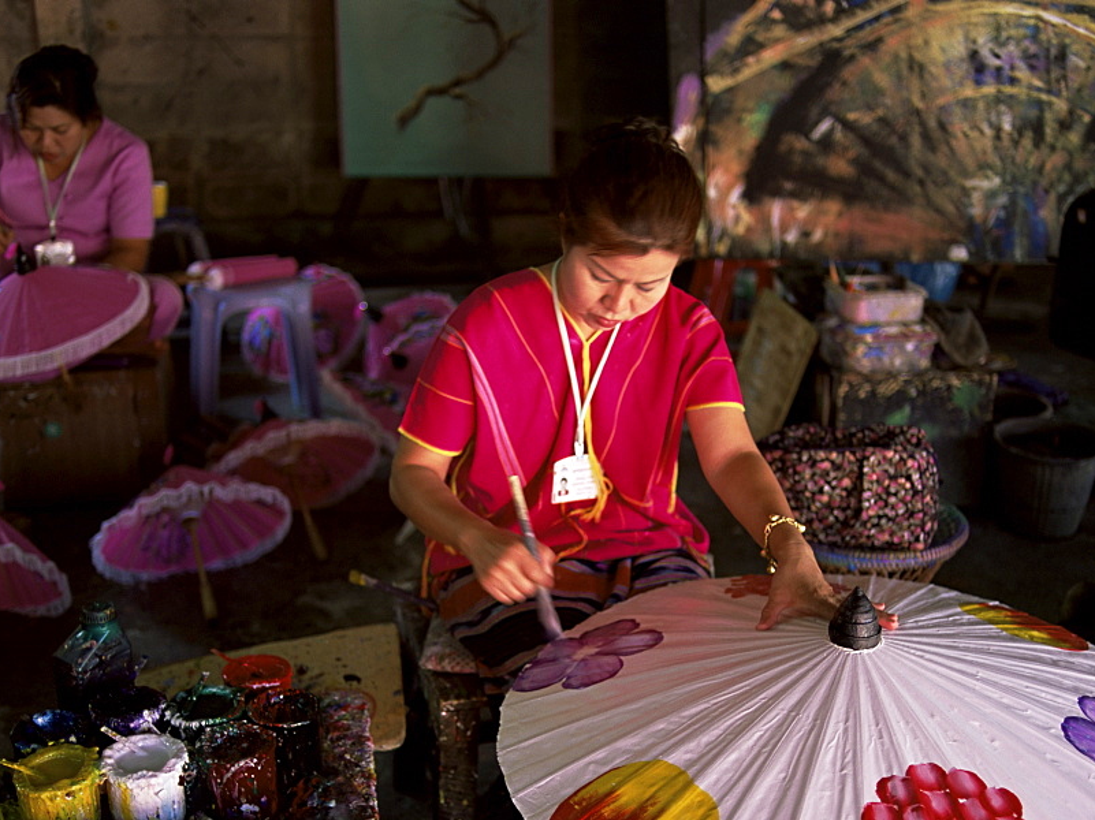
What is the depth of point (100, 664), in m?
1.77
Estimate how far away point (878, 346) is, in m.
3.82
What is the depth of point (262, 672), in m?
1.83
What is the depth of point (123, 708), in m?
1.66
